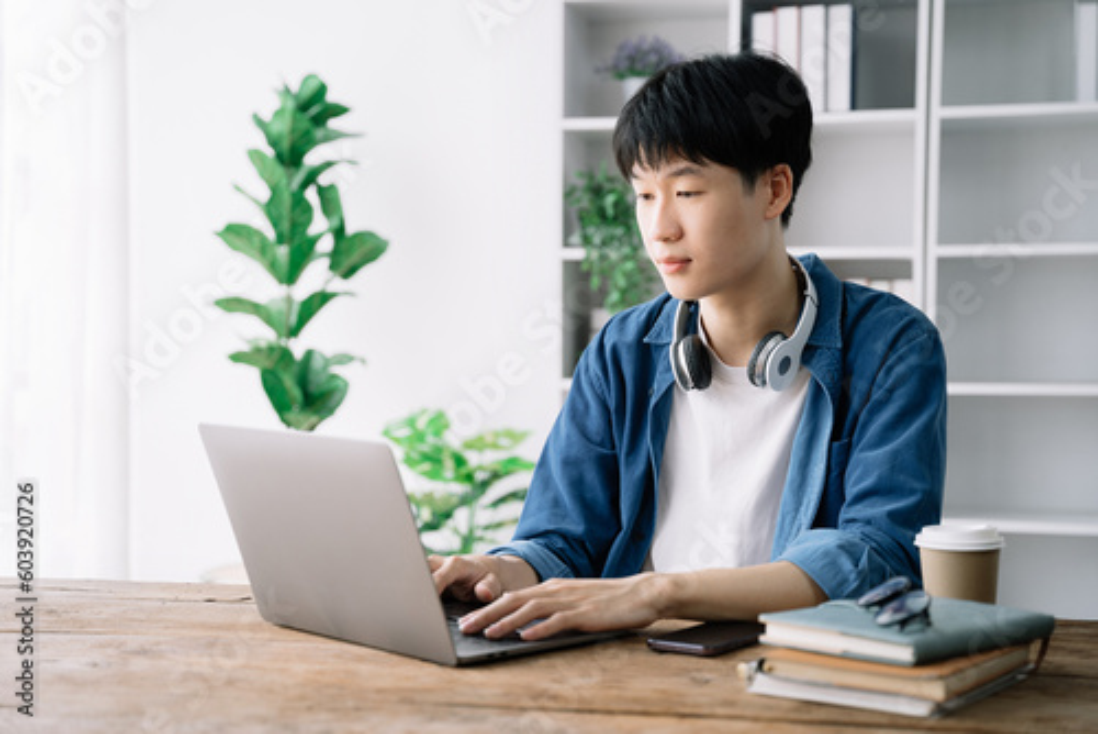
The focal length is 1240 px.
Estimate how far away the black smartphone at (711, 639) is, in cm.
126.7
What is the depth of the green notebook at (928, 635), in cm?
107.1
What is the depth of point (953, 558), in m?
1.282
